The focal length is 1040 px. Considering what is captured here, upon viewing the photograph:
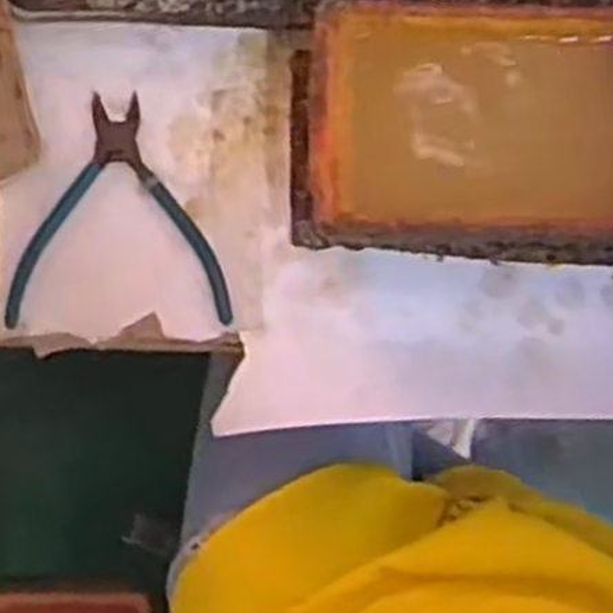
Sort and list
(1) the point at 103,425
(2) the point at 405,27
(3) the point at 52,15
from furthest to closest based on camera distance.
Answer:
(1) the point at 103,425, (3) the point at 52,15, (2) the point at 405,27

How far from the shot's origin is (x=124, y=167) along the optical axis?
0.624 m

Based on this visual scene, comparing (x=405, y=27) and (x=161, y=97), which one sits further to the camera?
(x=161, y=97)

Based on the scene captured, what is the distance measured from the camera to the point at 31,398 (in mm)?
1481

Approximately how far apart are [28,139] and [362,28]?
0.667ft

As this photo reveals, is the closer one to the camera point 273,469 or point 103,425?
point 273,469

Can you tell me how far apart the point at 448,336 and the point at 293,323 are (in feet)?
0.303

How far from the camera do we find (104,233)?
2.048 feet

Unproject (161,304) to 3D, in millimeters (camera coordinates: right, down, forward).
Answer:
(-85, -1, 618)

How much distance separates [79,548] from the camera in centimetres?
150.2

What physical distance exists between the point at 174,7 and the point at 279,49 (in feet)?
0.223

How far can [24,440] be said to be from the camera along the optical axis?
1.487 m

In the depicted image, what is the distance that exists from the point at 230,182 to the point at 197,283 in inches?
2.54

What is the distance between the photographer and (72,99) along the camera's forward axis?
625 millimetres

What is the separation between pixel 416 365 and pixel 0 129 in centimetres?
28.1

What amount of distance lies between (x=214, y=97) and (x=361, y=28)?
0.112 m

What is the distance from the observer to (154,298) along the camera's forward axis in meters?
0.619

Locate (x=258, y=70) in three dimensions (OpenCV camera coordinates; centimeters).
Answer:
(-2.9, -14.5, 63.3)

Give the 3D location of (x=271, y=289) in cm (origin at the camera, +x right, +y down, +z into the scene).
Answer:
(-2.1, -1.0, 61.7)

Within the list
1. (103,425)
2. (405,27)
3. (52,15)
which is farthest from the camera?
(103,425)

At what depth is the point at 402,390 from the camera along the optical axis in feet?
2.002

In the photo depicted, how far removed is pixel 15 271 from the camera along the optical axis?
621 millimetres

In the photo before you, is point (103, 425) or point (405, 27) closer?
point (405, 27)
